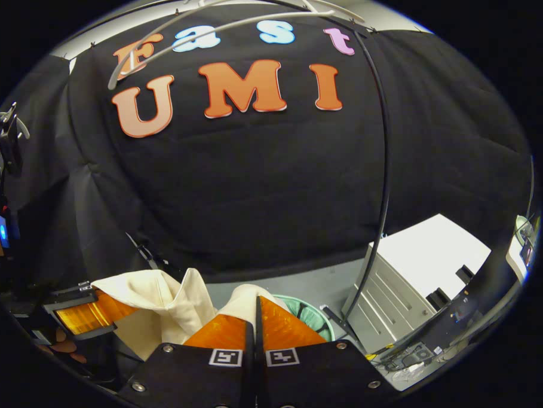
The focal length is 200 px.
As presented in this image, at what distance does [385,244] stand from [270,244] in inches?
25.26

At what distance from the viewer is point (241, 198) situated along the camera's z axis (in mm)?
917

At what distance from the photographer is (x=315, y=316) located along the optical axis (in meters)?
0.557

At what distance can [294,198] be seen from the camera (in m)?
0.973

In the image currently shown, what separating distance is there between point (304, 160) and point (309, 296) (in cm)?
84.7

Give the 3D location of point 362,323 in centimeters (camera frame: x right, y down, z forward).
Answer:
(44.8, 62.0, 65.1)

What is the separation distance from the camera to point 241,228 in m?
0.985

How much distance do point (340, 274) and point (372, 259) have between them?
0.597 meters

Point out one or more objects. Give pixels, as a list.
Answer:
- white hanger (225, 14)

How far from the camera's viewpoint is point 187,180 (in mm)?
832

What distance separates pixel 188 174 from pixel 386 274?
93.7 centimetres

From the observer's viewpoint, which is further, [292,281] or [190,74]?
[292,281]

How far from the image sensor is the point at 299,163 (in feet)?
2.983

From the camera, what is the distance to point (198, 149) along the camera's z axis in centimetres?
78.5

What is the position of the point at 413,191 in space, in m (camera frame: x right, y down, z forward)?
(0.994, -0.110, 1.061)

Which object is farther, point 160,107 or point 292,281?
point 292,281

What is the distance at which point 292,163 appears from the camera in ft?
2.956
